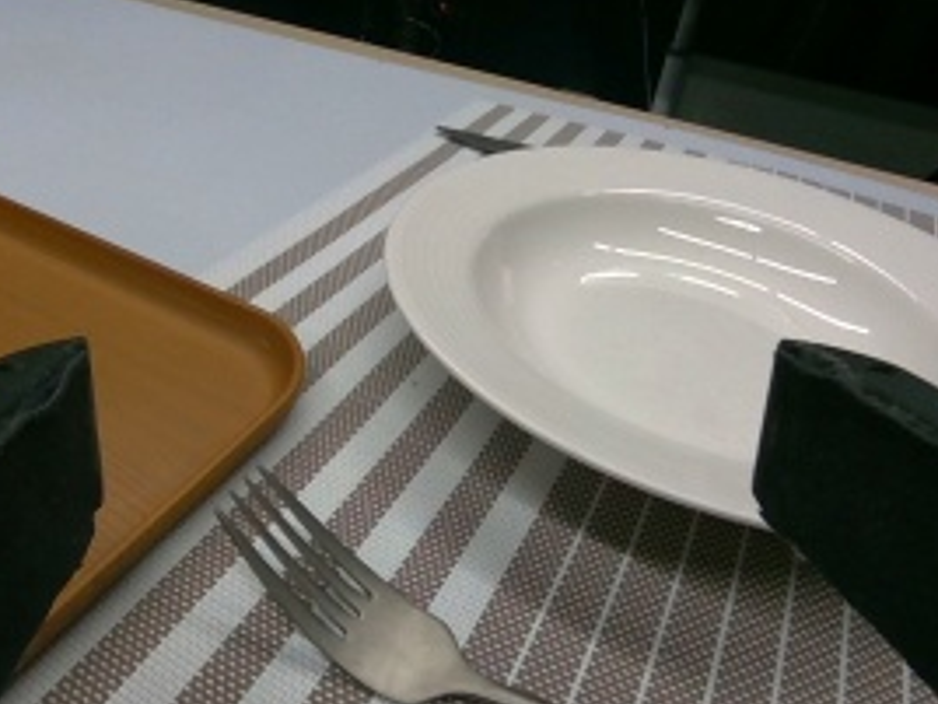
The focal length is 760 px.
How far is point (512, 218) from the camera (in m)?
0.286
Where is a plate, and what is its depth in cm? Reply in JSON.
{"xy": [610, 271], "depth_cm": 29.2}
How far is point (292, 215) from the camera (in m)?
0.334
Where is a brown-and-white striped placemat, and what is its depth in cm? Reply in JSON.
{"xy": [635, 607], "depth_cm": 18.1}
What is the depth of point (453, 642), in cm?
16.9
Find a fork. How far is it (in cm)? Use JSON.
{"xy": [379, 635], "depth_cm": 17.0}
